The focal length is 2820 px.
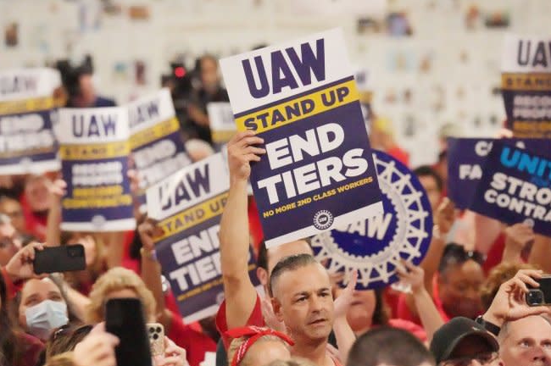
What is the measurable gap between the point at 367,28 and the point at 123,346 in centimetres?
2100

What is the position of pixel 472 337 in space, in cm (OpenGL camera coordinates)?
(62, -49, -891)

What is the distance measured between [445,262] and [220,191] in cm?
136

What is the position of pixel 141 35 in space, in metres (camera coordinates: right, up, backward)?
(-1.30, 1.43, -27.29)

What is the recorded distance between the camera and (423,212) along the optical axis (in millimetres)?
12227

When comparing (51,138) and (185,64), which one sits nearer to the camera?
(51,138)

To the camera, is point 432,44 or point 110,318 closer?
point 110,318

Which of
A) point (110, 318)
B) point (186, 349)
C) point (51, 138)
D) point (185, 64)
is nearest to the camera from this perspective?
point (110, 318)

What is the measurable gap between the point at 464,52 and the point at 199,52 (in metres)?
2.73

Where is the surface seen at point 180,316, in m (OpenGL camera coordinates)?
(-0.45, -0.63, -13.33)

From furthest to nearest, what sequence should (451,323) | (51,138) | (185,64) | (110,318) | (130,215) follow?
(185,64)
(51,138)
(130,215)
(451,323)
(110,318)

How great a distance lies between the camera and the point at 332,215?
10.6m

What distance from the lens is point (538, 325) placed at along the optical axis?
32.3ft

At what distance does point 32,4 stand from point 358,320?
14.5m

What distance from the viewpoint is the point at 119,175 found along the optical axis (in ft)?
52.2

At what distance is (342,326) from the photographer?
10.7 m

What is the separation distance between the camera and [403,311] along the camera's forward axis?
1407 centimetres

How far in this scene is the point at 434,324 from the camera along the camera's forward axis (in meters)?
11.9

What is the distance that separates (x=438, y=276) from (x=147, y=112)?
422 cm

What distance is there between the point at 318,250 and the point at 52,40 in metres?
14.9

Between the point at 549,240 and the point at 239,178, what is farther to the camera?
the point at 549,240

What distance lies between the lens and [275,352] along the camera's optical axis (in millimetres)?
9247

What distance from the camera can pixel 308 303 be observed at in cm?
1011
